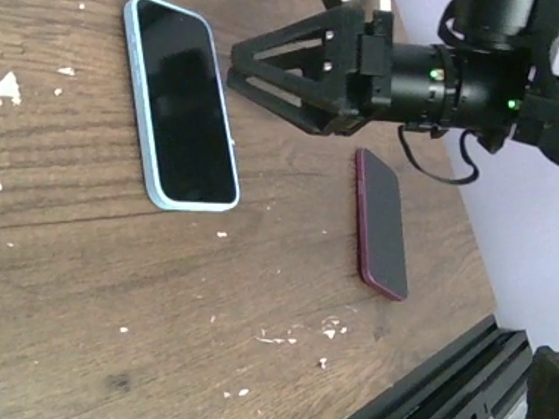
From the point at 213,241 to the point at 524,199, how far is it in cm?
53.9

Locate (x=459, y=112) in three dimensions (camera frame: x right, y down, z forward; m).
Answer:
(0.122, -0.066, 0.395)

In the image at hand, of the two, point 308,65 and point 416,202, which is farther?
point 416,202

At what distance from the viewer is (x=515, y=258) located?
79.6cm

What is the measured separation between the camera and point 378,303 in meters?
0.537

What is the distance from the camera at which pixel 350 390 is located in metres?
0.466

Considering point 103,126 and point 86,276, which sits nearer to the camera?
point 86,276

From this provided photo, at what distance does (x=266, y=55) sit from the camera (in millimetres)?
393

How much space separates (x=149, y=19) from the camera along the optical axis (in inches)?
15.28

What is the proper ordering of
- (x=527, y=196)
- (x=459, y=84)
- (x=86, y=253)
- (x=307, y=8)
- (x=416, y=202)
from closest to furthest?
(x=86, y=253), (x=459, y=84), (x=307, y=8), (x=416, y=202), (x=527, y=196)

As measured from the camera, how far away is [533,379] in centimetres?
9.6

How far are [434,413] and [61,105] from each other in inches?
16.74

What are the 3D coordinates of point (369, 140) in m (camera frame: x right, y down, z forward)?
(0.096, -0.074, 0.620)

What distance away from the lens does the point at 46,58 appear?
0.329 metres

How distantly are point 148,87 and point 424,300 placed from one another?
0.374 m

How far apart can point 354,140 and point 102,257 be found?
13.31 inches

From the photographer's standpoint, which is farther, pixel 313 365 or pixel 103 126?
pixel 313 365

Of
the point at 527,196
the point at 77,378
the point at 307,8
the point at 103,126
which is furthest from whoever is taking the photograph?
the point at 527,196

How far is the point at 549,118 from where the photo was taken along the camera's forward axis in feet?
1.185

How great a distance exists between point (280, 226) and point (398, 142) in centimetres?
27.6

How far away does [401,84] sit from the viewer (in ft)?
1.253

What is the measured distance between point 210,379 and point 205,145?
15.4 centimetres

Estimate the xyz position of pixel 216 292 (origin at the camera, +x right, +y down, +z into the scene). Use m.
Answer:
(-0.042, 0.055, 0.383)
